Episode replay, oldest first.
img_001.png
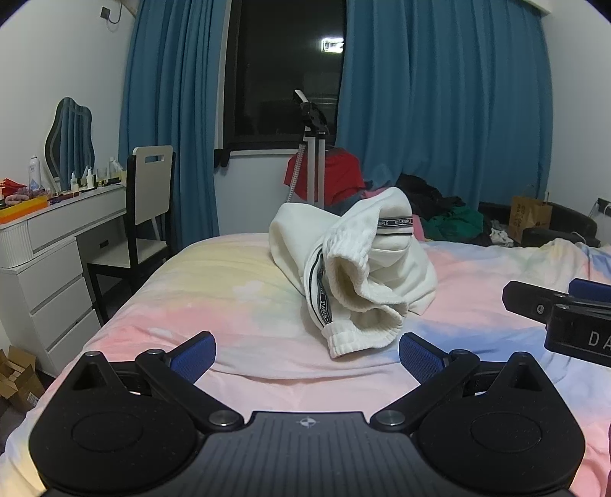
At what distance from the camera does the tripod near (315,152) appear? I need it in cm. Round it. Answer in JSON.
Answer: {"estimate_cm": 134}
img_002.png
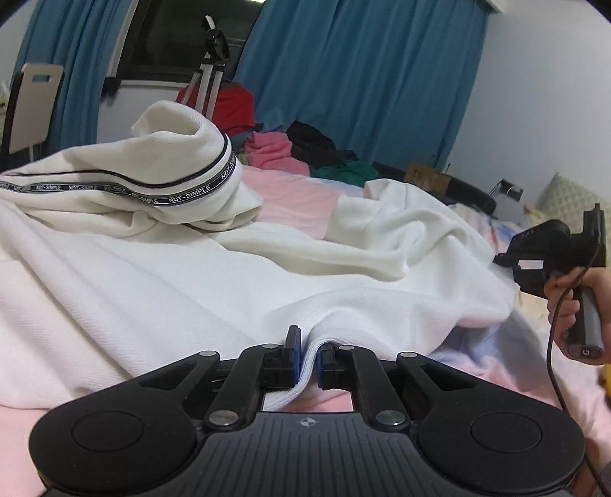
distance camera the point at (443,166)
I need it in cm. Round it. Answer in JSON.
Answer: {"estimate_cm": 202}
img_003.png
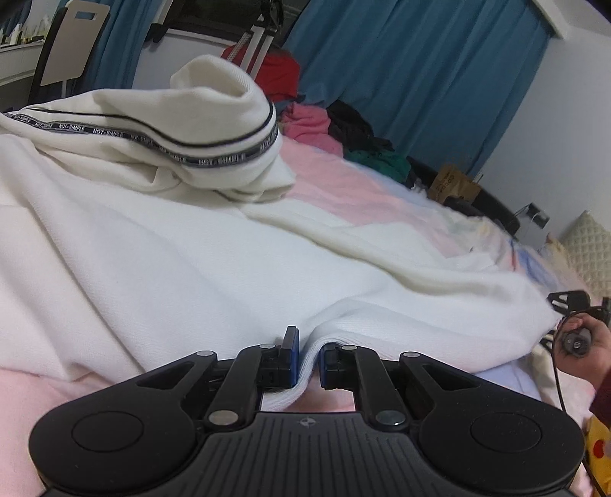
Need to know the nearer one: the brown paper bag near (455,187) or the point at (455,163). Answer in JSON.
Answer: {"estimate": "brown paper bag near (455,187)"}
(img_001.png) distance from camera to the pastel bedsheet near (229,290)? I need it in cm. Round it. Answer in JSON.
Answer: {"estimate_cm": 52}
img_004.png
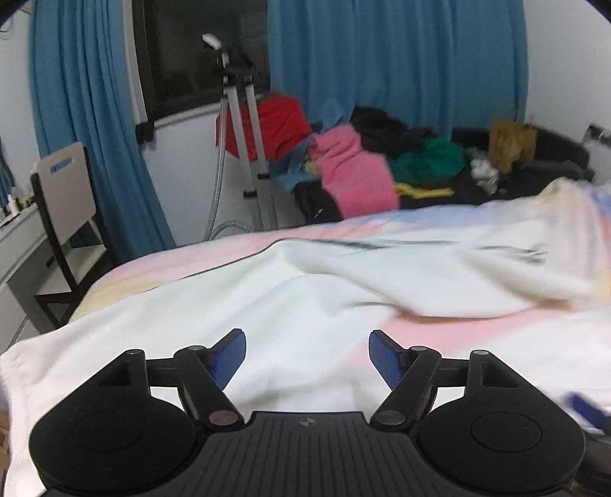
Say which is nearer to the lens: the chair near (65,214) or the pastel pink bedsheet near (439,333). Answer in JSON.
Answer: {"estimate": "pastel pink bedsheet"}
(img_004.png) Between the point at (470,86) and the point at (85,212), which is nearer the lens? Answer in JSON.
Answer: {"estimate": "point at (85,212)"}
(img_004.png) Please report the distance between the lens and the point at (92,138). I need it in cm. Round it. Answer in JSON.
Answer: {"estimate_cm": 121}
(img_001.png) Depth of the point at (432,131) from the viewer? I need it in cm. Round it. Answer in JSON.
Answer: {"estimate_cm": 157}
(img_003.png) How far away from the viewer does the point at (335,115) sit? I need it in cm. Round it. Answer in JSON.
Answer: {"estimate_cm": 147}
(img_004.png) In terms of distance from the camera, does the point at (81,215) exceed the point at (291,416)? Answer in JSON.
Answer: {"estimate": true}
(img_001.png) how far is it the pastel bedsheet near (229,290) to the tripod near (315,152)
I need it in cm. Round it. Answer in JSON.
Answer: {"estimate_cm": 103}
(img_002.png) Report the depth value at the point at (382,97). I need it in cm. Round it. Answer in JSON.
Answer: {"estimate_cm": 164}
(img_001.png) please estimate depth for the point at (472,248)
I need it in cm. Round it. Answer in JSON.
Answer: {"estimate_cm": 75}
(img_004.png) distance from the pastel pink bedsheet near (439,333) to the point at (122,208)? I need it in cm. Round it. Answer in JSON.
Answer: {"estimate_cm": 176}
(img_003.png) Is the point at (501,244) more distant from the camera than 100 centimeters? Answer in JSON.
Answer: {"estimate": false}
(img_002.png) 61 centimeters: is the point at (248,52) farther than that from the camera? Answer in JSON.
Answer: {"estimate": true}
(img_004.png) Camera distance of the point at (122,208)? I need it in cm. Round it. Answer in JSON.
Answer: {"estimate_cm": 145}
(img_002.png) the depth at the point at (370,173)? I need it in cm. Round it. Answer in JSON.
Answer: {"estimate_cm": 137}
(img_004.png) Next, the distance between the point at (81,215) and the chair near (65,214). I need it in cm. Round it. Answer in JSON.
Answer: {"estimate_cm": 11}
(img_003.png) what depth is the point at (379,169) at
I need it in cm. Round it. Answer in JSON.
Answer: {"estimate_cm": 128}
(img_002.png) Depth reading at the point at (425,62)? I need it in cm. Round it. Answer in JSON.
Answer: {"estimate_cm": 152}
